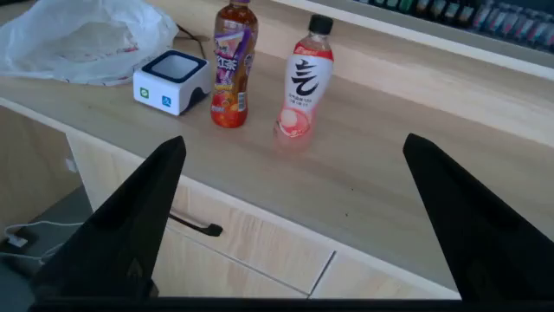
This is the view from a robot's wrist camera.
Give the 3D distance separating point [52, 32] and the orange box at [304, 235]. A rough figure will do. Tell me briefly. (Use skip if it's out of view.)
skip
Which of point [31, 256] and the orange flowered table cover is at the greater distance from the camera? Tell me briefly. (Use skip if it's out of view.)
skip
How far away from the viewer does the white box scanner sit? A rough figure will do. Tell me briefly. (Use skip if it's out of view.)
That's 48 centimeters.
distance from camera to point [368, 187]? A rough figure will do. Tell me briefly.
Approximately 46 centimeters.
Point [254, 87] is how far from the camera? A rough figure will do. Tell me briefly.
Approximately 63 centimeters.
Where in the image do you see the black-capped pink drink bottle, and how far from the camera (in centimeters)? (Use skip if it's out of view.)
[301, 82], 39 centimeters
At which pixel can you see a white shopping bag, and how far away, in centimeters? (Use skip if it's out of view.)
[82, 39], 66 centimeters
